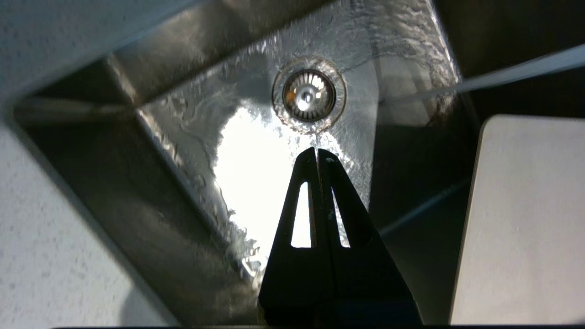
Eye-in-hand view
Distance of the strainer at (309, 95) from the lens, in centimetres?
The strainer at (309, 95) is at a depth of 44.3cm.
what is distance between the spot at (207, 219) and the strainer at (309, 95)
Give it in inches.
The spot at (207, 219) and the strainer at (309, 95) are 9.4in apart.
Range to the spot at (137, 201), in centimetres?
Relative to the camera, the spot at (137, 201) sits at a depth of 31.2cm.
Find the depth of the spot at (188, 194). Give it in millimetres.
The camera sees the spot at (188, 194) at a depth of 427mm.
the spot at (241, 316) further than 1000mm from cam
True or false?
false
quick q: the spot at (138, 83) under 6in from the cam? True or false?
false
